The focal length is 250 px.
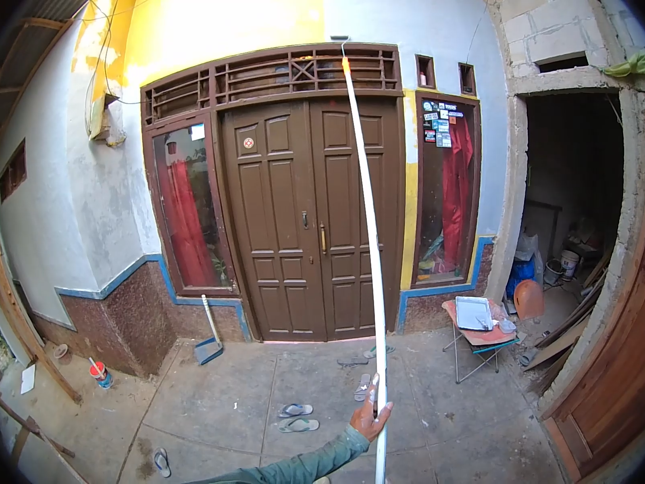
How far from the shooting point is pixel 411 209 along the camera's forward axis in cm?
160.2

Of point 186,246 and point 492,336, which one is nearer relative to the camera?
point 492,336

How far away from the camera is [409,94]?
1.31 m

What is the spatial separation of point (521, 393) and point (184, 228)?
2931 millimetres

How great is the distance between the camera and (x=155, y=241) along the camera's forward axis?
1669 mm

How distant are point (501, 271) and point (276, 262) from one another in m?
1.82

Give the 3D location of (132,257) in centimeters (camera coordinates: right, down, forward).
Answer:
(-148.8, 11.8, 152.3)

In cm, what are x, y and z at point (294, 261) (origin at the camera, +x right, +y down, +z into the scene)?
(-20.8, 14.5, 183.2)

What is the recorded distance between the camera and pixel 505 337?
1205 mm

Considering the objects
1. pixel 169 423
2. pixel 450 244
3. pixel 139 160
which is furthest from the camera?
pixel 450 244

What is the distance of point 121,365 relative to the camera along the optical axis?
1.40 metres

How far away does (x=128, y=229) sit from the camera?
1501mm

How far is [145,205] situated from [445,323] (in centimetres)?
272.0

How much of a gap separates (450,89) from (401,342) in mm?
1961

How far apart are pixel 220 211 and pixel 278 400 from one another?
1.38 meters

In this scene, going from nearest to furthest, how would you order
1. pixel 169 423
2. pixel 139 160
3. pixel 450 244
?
1. pixel 169 423
2. pixel 139 160
3. pixel 450 244

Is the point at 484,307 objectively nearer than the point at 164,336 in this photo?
Yes

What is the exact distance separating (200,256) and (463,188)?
7.026ft

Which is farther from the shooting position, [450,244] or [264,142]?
[450,244]

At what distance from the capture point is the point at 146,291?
1.69 m

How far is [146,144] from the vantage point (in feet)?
4.66

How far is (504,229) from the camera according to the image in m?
1.54

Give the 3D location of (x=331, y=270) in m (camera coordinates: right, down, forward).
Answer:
(0.066, 0.211, 1.853)
